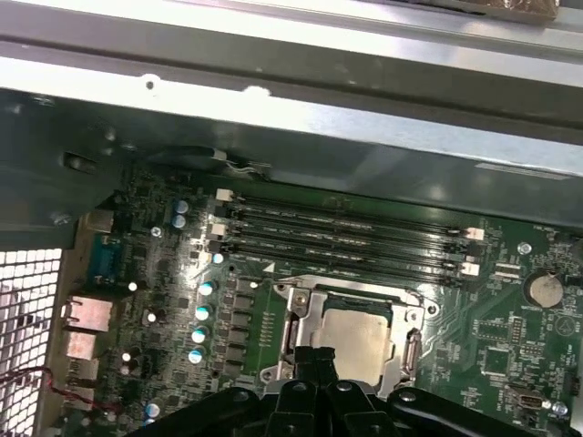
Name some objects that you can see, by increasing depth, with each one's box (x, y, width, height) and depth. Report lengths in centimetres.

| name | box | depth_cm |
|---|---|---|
| red black cable | [0, 366, 119, 46] | 16.7 |
| silver cylindrical capacitor | [188, 346, 18, 19] | 21.4 |
| silver cylindrical capacitor | [191, 326, 19, 18] | 21.4 |
| silver cylindrical capacitor | [195, 305, 17, 16] | 21.5 |
| silver cylindrical capacitor | [198, 280, 20, 17] | 21.5 |
| silver cylindrical capacitor | [145, 399, 16, 20] | 21.6 |
| silver cylindrical capacitor | [171, 215, 15, 14] | 21.7 |
| silver cylindrical capacitor | [175, 199, 14, 16] | 21.8 |
| green computer motherboard | [66, 166, 517, 270] | 21.9 |
| black RAM slot | [239, 211, 212, 40] | 22.1 |

